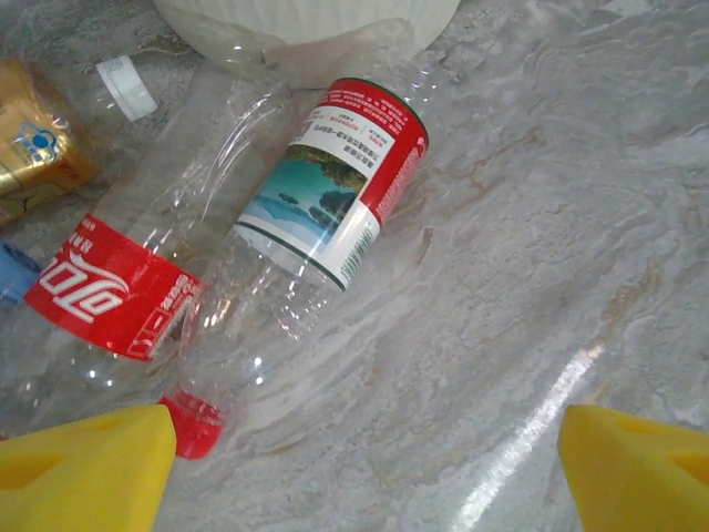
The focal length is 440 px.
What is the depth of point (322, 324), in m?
0.245
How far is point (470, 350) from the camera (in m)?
0.247
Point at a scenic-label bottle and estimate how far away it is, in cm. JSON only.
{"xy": [332, 188], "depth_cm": 19.4}
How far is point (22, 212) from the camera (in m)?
0.224
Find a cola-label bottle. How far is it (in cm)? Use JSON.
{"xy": [111, 290], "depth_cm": 18.1}
